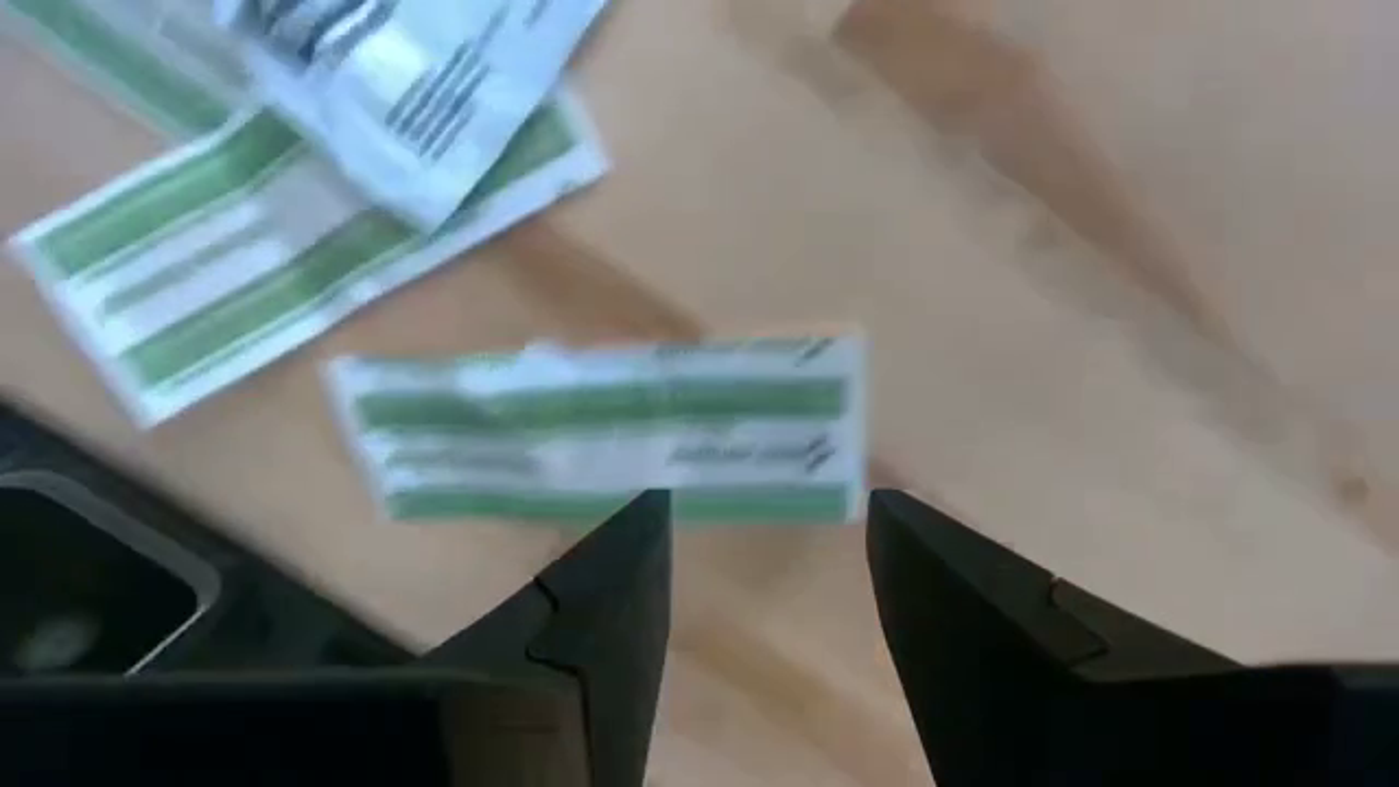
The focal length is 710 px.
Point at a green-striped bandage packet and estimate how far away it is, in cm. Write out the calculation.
Position in the image: (536, 433)
Edge pixels: (344, 429), (864, 429)
Span in the image = 864 - 344 = 520 px
True span ≈ 9.2 cm
Depth = focal length · true span / span in the image = 710 · 9.2 / 520 = 12.6 cm
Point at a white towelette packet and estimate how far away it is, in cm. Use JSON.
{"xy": [409, 79], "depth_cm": 10.1}
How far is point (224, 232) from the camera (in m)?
0.11
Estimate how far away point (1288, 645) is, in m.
0.12
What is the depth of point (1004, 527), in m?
0.12
